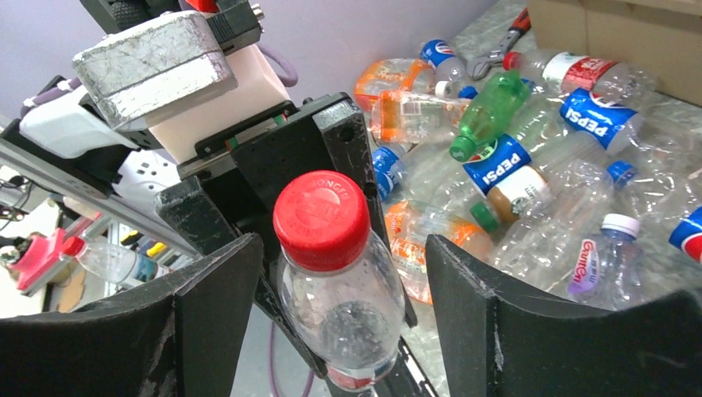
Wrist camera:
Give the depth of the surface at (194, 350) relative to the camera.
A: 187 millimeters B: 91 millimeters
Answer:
B
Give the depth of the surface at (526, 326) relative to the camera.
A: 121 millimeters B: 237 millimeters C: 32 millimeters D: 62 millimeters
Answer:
D
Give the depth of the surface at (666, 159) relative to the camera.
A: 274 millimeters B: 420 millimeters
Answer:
B
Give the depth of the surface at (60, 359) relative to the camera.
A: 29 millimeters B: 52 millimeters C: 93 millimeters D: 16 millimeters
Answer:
B
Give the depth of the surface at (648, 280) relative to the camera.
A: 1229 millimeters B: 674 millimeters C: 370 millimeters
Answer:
C
